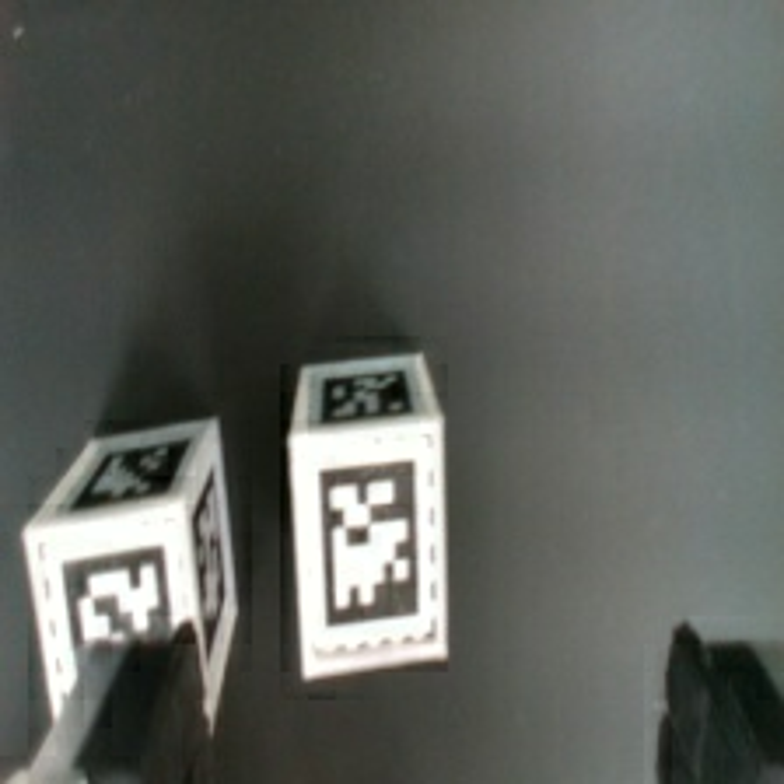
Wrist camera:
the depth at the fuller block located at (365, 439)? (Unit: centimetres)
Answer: 10.9 cm.
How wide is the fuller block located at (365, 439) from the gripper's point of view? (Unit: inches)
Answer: 1.2 in.
